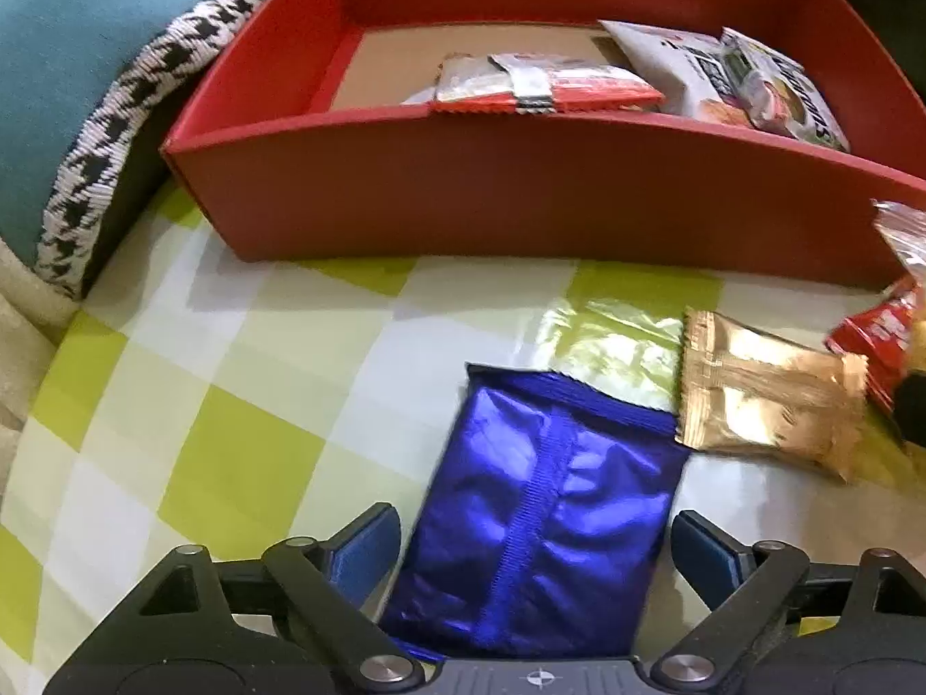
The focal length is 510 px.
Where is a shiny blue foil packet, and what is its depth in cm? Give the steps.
Location: (541, 519)
Endpoints: (427, 493), (652, 572)
Apparent size = sqrt((652 - 427)**2 + (572 - 493)**2) = 238 px
Physical size ~ 6.9 cm
Depth = focal length * physical size / apparent size = 510 * 6.9 / 238 = 14.8 cm
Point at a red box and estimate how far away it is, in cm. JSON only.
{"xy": [541, 198], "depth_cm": 15.1}
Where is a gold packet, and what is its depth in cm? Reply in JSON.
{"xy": [766, 403], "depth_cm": 16.4}
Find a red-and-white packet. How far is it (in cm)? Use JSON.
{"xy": [541, 85], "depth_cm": 11.9}
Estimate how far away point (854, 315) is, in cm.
18.3
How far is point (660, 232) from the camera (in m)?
0.165
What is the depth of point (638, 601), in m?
0.138
